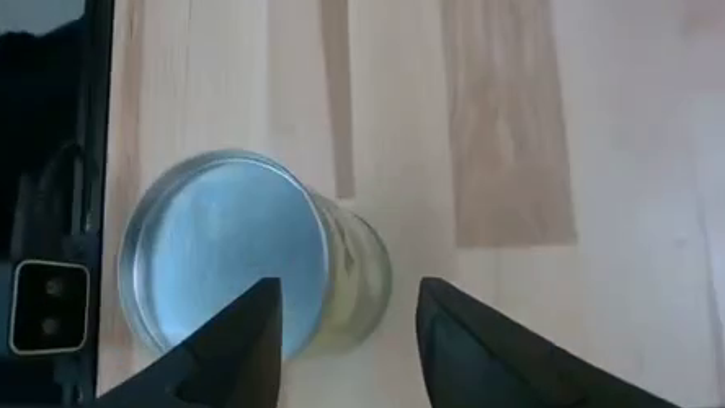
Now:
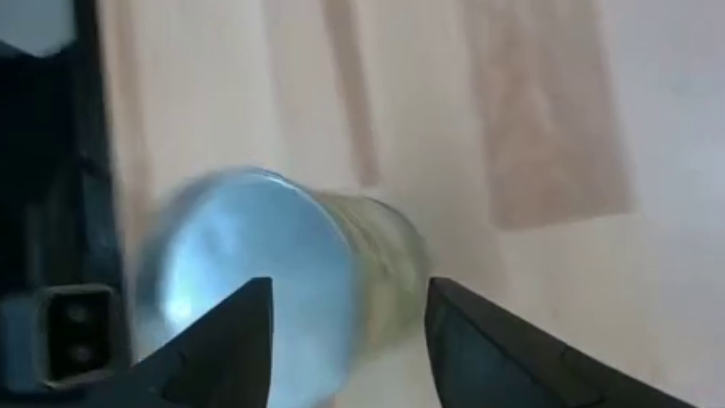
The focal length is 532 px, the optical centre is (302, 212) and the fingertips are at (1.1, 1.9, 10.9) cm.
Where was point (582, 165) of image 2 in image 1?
[535, 198]
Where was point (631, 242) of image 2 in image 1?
[571, 270]
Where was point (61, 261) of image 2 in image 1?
[45, 236]
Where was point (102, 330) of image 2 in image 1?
[77, 307]
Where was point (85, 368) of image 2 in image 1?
[54, 341]
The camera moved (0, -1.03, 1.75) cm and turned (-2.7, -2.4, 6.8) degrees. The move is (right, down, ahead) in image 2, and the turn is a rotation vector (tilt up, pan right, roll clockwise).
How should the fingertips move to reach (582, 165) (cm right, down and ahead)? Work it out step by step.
Same point in image 1: (535, 198)
Lens distortion: small
Corrected for the turn = (535, 198) rotated by (2.7, 2.4, -6.8) degrees = (558, 143)
Parallax in x = 558 - 582 = -24 px
Pixels from centre = 558 - 302 = 256 px
Depth = (focal length * move right - pixels from centre * move ahead) / parallax = (532 * 0 - 256 * 1.75) / (-24) = (0 - 448) / (-24) = -448 / (-24) = 18.7 cm
Right of the camera = (x - centre x) * depth / focal length = (582 - 302) * 18.7 / 532 = 9.8 cm
Down from the camera = (y - centre y) * depth / focal length = (165 - 212) * 18.7 / 532 = -1.7 cm
Offset = (right, down, depth) - fingertips = (9.8, -1.7, 18.7) - (1.1, 1.9, 10.9) = (8.7, -3.6, 7.8) cm
If I closed now, would that point be between the fingertips? no
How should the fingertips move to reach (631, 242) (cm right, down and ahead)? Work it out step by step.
Same point in image 1: (571, 270)
Lens distortion: small
Corrected for the turn = (571, 270) rotated by (2.7, 2.4, -6.8) degrees = (602, 212)
Parallax in y = 212 - 242 = -30 px
Pixels from centre = 212 - 212 = 0 px
Depth = (focal length * move down - pixels from centre * move ahead) / parallax = (532 * (-1.03) - 0 * 1.75) / (-30) = (-547.96 - 0) / (-30) = -547.96 / (-30) = 18.3 cm
Right of the camera = (x - centre x) * depth / focal length = (631 - 302) * 18.3 / 532 = 11.3 cm
Down from the camera = (y - centre y) * depth / focal length = (242 - 212) * 18.3 / 532 = 1.0 cm
Offset = (right, down, depth) - fingertips = (11.3, 1.0, 18.3) - (1.1, 1.9, 10.9) = (10.2, -0.9, 7.4) cm
If I closed now, would that point be between the fingertips? no
